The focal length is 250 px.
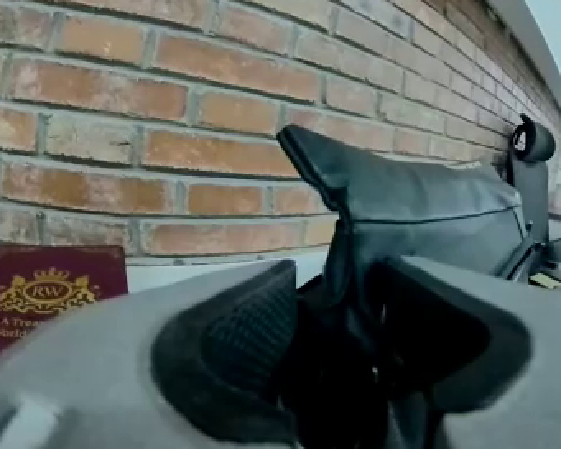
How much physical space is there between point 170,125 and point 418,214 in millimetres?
293

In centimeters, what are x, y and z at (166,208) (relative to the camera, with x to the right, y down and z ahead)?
(-14.9, -1.6, 33.2)

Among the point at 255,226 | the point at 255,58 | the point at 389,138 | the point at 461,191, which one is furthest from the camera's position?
the point at 389,138

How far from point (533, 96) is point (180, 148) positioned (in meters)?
1.490

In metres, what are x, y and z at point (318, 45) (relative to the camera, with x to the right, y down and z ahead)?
(0.046, -0.263, 0.302)

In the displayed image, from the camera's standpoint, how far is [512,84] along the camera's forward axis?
1.870 feet

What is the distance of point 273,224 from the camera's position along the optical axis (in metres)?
0.402

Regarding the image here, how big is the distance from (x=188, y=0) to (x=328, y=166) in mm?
301

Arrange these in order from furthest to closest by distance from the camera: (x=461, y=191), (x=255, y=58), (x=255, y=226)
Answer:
1. (x=255, y=226)
2. (x=255, y=58)
3. (x=461, y=191)

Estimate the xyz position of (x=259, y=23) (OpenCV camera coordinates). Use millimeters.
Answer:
(-43, -260, 264)

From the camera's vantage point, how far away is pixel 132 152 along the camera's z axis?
0.288m

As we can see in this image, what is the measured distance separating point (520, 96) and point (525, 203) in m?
0.505

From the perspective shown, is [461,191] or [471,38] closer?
[461,191]

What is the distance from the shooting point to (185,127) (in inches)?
11.67

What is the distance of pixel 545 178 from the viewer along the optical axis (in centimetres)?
69.2

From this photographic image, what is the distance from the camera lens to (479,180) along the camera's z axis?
6.94 inches

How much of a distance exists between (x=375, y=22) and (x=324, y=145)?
393mm

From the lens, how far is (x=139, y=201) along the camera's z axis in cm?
31.6

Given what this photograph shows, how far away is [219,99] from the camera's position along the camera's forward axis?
29.5 centimetres

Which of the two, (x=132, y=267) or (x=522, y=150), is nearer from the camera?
(x=132, y=267)

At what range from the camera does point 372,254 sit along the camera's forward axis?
4.22 inches

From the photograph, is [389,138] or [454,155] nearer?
[389,138]

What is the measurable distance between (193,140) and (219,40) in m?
0.133
